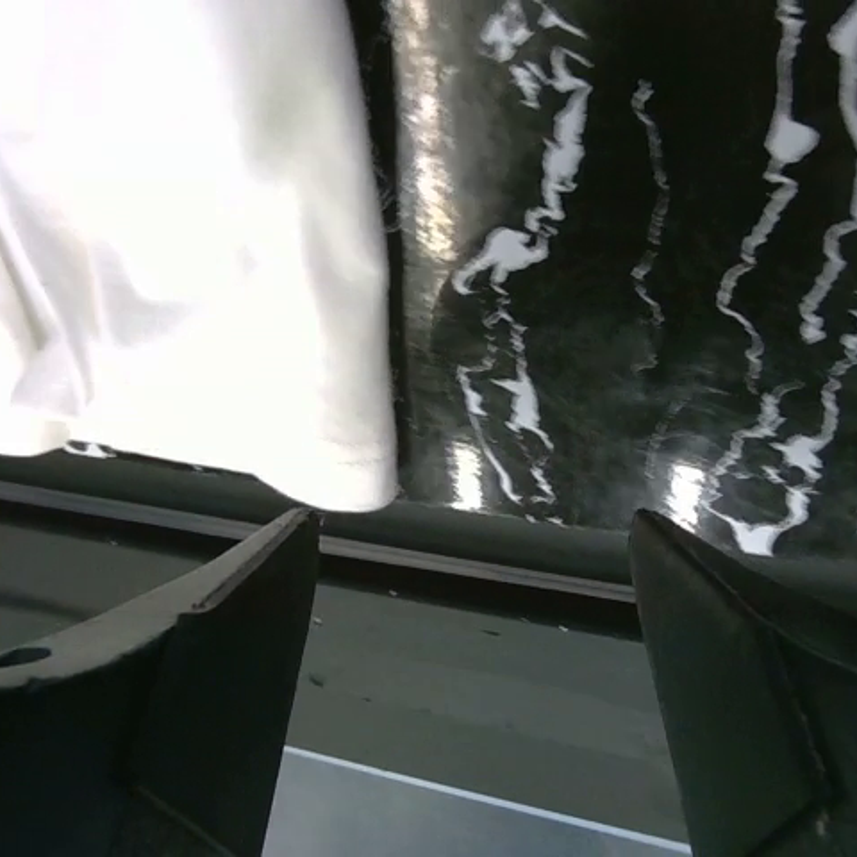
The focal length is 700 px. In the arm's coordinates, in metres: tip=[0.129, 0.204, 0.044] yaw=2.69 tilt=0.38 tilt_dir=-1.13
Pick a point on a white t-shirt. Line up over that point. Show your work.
White t-shirt: pixel (145, 241)
Where the gripper would land: (516, 430)
Error right in the picture ≈ -0.086 m
Error up in the picture ≈ 0.045 m
Picture right, in the arm's axes = (cos(yaw), sin(yaw)) = (cos(2.69), sin(2.69)) = (-0.900, 0.436)
Picture up, in the arm's axes = (-sin(yaw), cos(yaw)) = (-0.436, -0.900)
Move = error right * picture right + error up * picture up = -0.086 * (-0.900, 0.436) + 0.045 * (-0.436, -0.900) = (0.058, -0.078) m
New position = tip + move = (0.129, 0.204) + (0.058, -0.078) = (0.187, 0.126) m
Length of the move = sqrt(0.058^2 + (-0.078)^2) = 0.097 m
Lined up before the move (within 0.02 m)? 0.097 >= 0.02, so no
